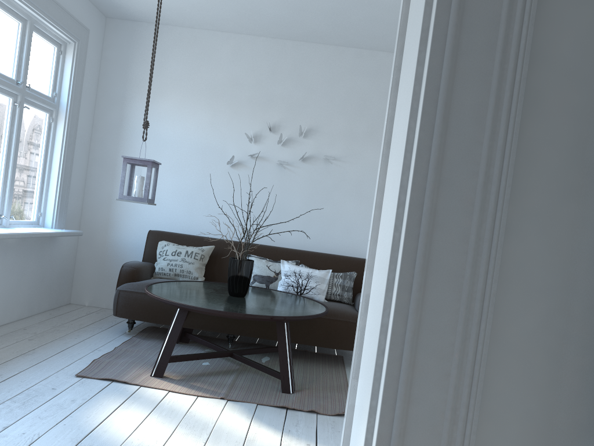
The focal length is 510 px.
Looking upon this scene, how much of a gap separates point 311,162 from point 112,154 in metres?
1.95

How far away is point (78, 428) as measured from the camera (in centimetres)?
238

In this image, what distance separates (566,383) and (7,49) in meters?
4.09

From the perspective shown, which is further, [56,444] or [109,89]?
[109,89]

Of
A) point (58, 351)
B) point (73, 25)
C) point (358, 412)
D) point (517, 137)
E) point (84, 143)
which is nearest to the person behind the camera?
point (517, 137)

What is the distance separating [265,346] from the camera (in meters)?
4.36

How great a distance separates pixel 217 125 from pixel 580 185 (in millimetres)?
4324

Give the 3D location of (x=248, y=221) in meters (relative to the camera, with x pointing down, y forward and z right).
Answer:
(-0.11, 4.98, -0.47)

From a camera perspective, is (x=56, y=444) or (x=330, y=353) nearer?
(x=56, y=444)

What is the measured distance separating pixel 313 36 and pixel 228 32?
843 mm

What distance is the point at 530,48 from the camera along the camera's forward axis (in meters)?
0.91

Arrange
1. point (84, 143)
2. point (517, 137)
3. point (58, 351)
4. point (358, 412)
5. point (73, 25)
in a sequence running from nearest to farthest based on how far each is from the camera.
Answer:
point (517, 137) → point (358, 412) → point (58, 351) → point (73, 25) → point (84, 143)

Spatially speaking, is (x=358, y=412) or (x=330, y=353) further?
(x=330, y=353)

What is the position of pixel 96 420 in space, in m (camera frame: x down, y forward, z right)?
(0.91, 2.50, -0.98)

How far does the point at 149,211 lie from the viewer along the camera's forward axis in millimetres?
5014

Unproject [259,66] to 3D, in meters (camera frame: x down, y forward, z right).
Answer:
(-1.60, 4.96, -0.36)

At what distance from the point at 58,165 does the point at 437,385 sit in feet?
14.0

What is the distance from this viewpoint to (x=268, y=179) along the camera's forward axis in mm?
4966

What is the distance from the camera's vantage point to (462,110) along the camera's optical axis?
0.92 m

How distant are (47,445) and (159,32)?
13.1 feet

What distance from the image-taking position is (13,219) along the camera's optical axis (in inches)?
160

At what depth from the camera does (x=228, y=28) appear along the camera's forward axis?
16.0 feet

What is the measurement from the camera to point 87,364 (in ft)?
10.8
